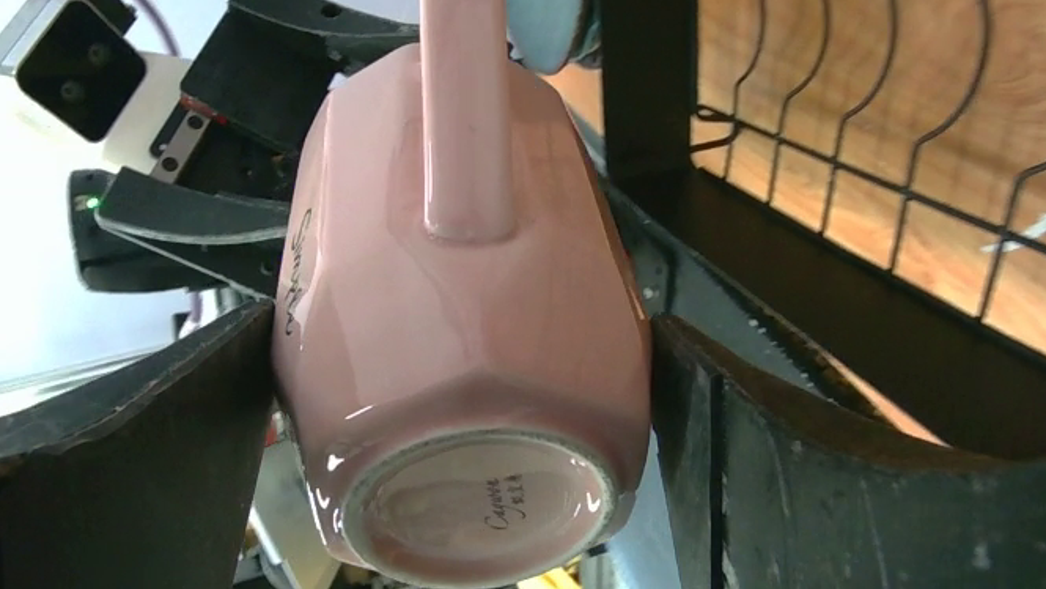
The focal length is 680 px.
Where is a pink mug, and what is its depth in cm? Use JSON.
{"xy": [461, 329], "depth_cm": 10.5}
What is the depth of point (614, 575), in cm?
80.8
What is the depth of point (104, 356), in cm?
85.5
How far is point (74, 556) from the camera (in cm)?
7.5
